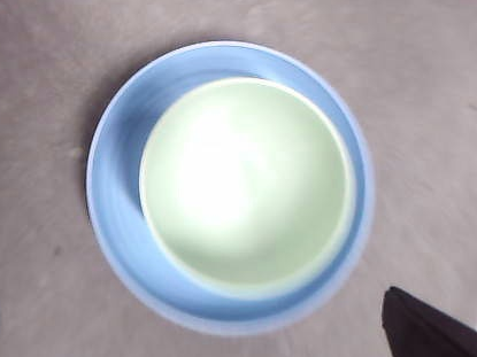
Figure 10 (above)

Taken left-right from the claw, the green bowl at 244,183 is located 3.6 cm to the right.
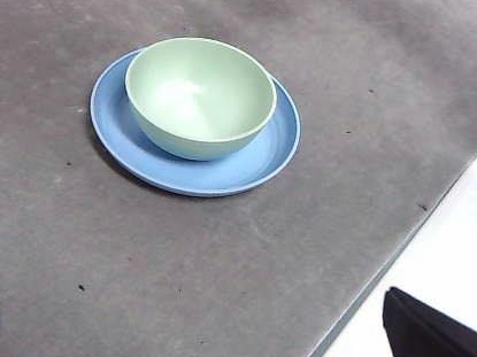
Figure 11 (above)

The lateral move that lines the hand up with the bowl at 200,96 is 0.7 cm to the right.
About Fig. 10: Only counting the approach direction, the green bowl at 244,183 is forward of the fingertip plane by 24.6 cm.
